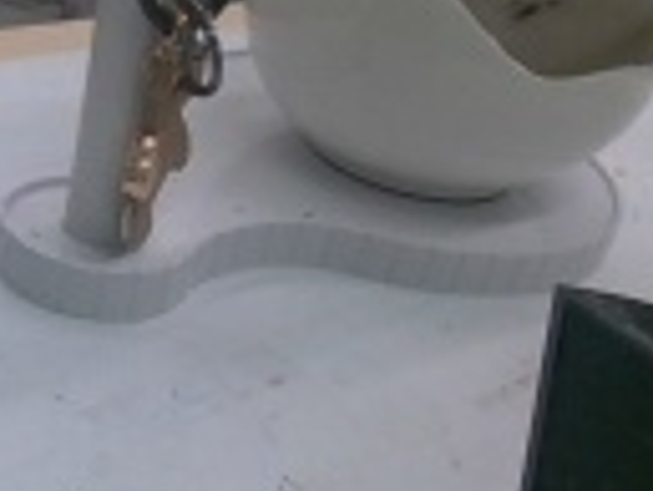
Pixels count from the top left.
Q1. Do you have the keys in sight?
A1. Yes

